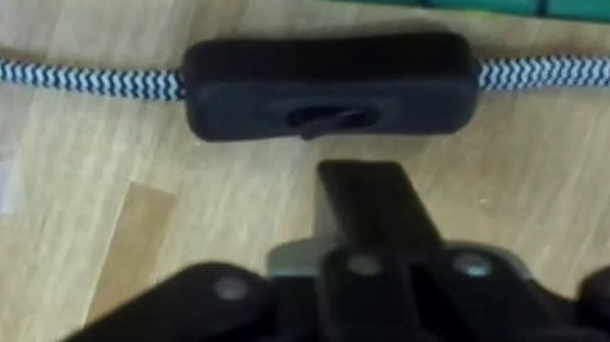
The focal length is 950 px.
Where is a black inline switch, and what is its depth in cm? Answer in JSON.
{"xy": [379, 85], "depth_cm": 18.5}
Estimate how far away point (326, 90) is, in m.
0.184
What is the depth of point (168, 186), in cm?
21.0
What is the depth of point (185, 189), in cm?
21.0
